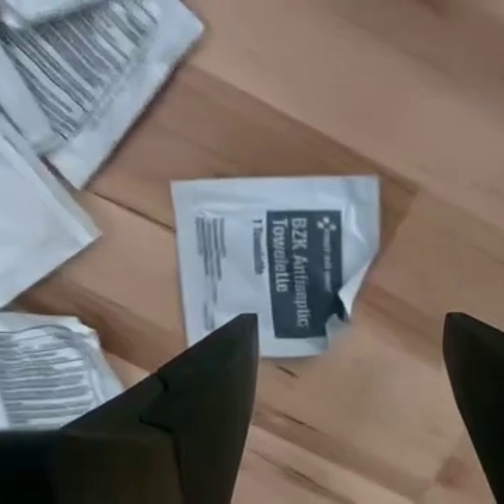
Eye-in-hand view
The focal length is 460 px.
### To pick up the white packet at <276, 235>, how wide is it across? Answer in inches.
2.1 inches

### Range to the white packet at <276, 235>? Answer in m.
0.125 metres

